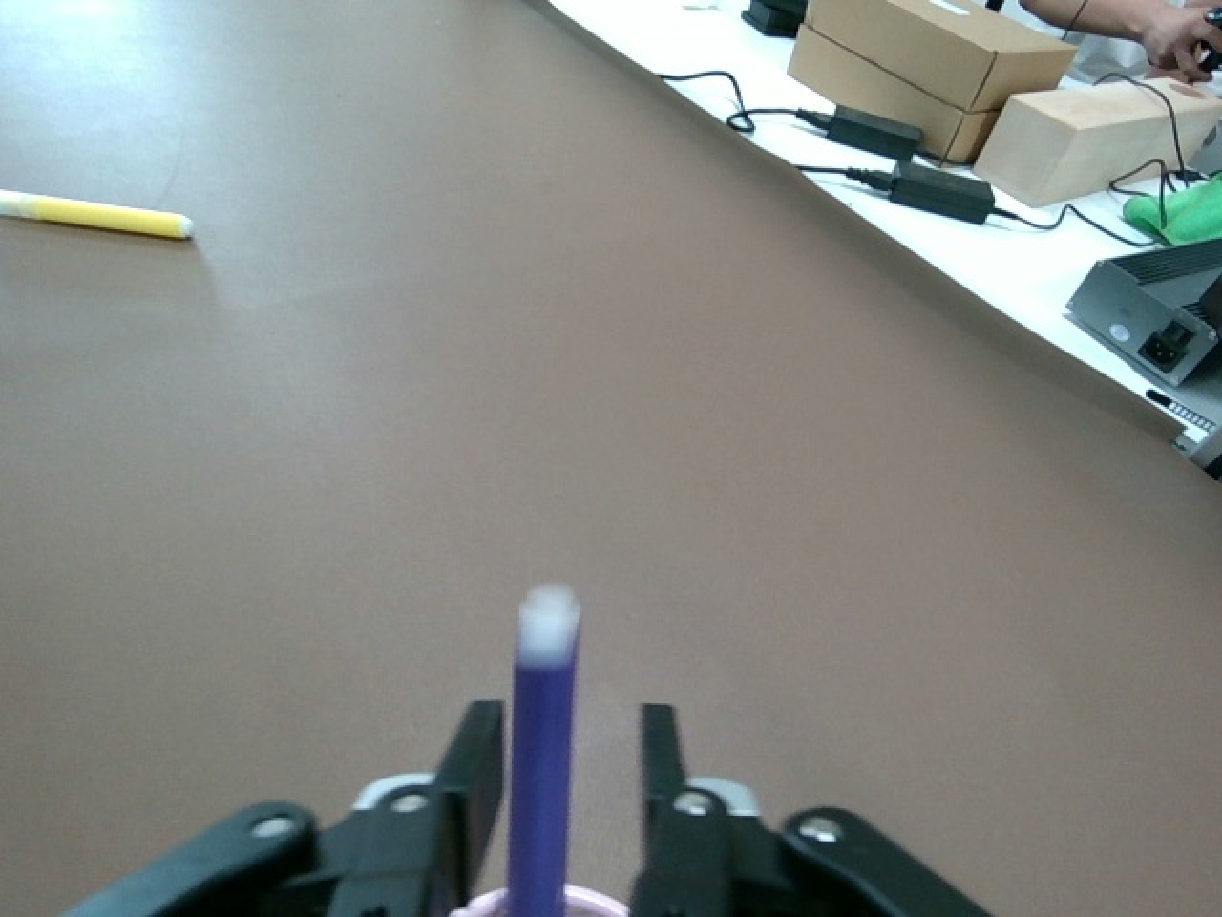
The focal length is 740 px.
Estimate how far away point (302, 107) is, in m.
0.692
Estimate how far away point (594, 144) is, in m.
0.736
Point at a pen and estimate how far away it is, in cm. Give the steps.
Location: (545, 663)
Edges: (512, 749), (569, 752)
Apparent size = √((569 − 512)² + (752 − 749)²) = 57 px
True size ≈ 1.0 cm
Distance = focal length × true size / apparent size = 740 × 1.0 / 57 = 13.0 cm
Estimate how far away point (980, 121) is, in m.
0.820
